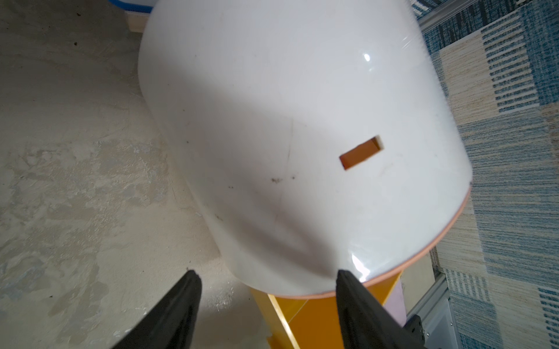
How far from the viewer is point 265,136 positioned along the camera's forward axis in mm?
95

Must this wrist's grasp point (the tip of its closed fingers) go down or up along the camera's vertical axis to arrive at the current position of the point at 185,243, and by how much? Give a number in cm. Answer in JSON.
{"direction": "down", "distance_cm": 4.1}

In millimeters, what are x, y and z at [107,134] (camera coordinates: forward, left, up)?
(232, 196, 40)

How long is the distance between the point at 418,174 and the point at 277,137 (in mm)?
75

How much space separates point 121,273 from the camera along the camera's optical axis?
22.5 centimetres

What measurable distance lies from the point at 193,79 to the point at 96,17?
0.261 meters

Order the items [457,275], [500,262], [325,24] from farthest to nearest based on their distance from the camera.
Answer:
[457,275] > [500,262] > [325,24]

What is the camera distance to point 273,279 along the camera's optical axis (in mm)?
118

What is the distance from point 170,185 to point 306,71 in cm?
23.5

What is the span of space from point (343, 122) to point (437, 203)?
67mm

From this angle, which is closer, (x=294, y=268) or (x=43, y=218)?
(x=294, y=268)

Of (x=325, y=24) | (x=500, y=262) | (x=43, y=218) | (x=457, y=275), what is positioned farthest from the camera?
(x=457, y=275)

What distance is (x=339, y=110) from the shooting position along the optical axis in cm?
9.2

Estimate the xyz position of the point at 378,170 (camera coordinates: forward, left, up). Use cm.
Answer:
(9.7, -5.2, 0.0)

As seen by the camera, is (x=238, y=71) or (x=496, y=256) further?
(x=496, y=256)

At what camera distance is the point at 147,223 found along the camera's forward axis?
242 mm

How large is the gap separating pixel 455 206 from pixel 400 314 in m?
0.532

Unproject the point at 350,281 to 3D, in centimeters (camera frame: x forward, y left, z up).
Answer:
(8.8, -3.5, -4.6)

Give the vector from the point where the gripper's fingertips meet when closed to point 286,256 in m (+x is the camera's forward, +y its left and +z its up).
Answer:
(0.013, -0.007, 0.006)

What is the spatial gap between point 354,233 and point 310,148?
46mm

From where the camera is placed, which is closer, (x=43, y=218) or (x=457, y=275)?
(x=43, y=218)

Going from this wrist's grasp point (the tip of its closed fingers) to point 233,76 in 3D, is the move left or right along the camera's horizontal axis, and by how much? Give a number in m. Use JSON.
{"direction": "left", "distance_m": 0.019}

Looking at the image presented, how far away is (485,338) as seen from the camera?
57.0cm

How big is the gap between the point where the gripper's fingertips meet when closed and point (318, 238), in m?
0.030

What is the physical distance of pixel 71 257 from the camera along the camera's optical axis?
20.6 centimetres

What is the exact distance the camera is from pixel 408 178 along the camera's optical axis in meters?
0.099

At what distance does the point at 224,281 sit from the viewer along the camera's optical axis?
28.0 centimetres
